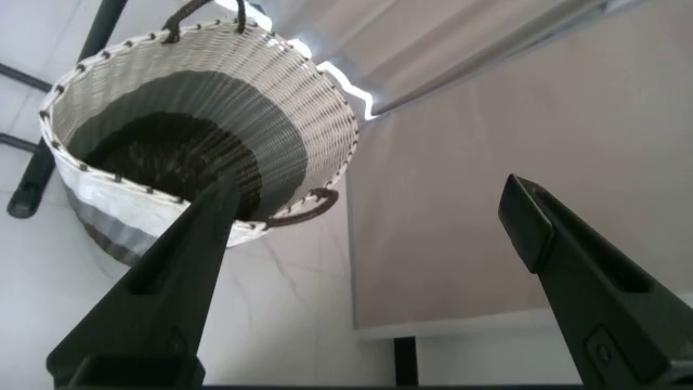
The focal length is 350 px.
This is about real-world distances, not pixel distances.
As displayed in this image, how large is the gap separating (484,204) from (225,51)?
0.795 metres

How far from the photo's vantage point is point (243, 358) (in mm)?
861

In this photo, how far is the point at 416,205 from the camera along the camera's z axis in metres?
1.180

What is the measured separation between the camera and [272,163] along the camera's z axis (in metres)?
0.899

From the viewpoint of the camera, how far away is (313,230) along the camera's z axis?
47.10 inches

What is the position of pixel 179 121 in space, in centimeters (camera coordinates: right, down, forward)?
(-38.3, -15.8, 79.6)

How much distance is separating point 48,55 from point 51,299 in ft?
1.752

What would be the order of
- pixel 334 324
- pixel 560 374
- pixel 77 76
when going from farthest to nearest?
pixel 334 324, pixel 560 374, pixel 77 76

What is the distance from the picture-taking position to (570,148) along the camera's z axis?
93.2 cm

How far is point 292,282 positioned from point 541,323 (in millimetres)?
672

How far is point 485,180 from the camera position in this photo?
1.054 metres

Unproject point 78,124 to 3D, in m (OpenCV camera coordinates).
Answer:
(-0.366, -0.090, 0.470)

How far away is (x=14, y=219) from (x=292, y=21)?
106.1 cm

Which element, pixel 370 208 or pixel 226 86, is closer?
pixel 226 86

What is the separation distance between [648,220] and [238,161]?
0.976 meters

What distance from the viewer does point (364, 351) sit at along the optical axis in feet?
3.775

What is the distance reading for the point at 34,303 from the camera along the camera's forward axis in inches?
24.18

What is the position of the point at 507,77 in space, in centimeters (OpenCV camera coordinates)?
(52.0, -36.7, 113.3)

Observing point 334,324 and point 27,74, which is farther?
point 334,324

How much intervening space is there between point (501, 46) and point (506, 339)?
1.016 meters

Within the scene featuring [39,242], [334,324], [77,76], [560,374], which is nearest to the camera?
[77,76]

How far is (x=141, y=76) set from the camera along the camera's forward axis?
534mm
